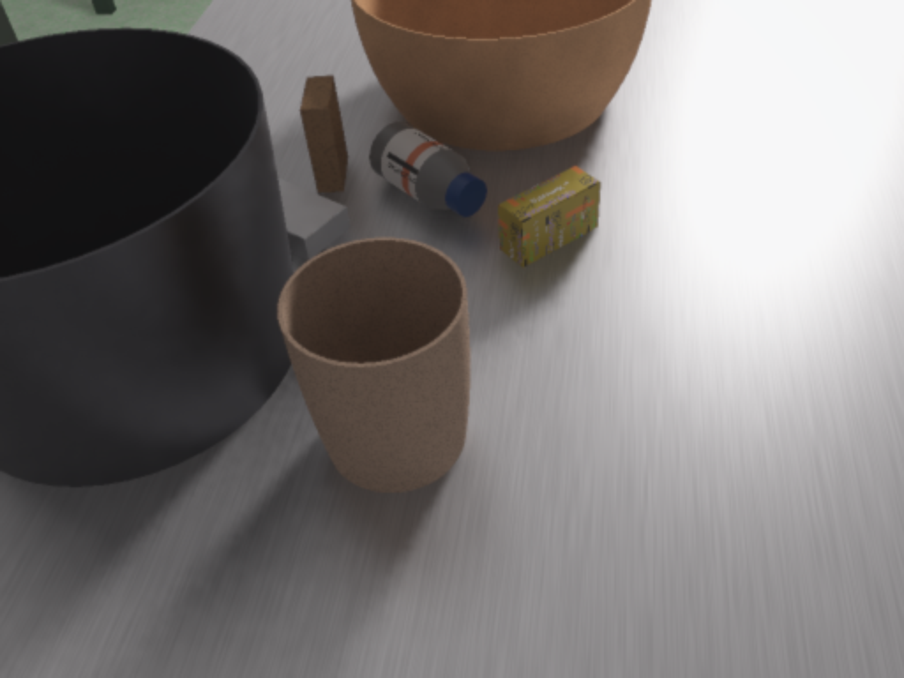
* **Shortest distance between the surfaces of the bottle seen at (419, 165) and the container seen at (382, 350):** 14.9 cm
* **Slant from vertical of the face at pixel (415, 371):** 0 deg
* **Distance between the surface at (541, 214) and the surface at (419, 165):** 10.8 cm
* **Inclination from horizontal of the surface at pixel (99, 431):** 86 deg
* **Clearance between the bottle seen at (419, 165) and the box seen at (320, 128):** 2.3 cm
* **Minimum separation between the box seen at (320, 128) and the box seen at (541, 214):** 14.7 cm
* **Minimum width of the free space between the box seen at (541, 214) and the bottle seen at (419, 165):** 3.7 cm
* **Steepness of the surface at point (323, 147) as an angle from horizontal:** 90 deg
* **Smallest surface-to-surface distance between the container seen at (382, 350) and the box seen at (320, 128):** 20.8 cm
